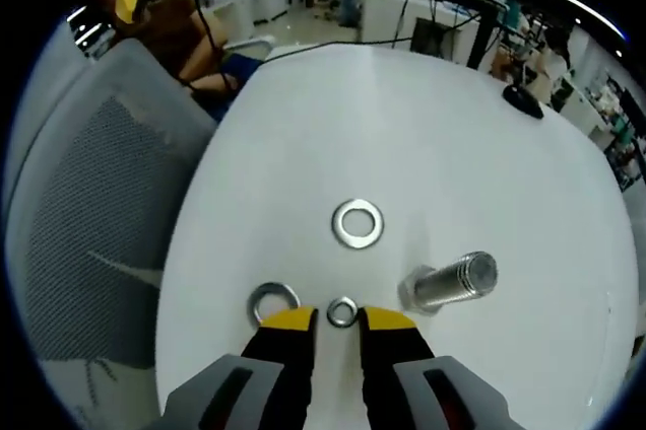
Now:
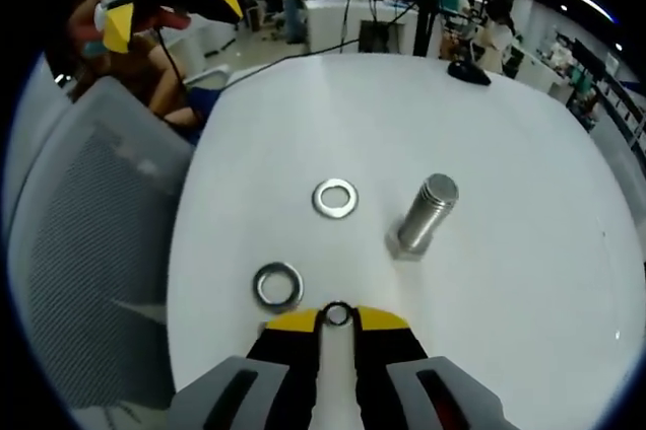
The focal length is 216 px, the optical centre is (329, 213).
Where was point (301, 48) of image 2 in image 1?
[352, 34]
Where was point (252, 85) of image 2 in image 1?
[293, 66]
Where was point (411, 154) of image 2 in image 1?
[451, 188]
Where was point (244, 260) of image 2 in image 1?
[245, 270]
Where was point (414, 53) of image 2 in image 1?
[468, 64]
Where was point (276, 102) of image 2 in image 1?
[315, 91]
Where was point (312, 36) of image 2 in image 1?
[365, 23]
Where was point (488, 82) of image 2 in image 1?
[540, 116]
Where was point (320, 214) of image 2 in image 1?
[337, 239]
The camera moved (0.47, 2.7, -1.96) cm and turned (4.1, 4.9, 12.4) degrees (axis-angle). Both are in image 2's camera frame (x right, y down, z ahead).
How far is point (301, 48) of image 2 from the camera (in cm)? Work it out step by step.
In image 1: (352, 34)
Lens distortion: too large to triangulate
Depth ≈ 243.7 cm
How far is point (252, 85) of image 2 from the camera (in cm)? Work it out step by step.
In image 1: (293, 66)
Lens distortion: too large to triangulate
Depth ≈ 28.8 cm
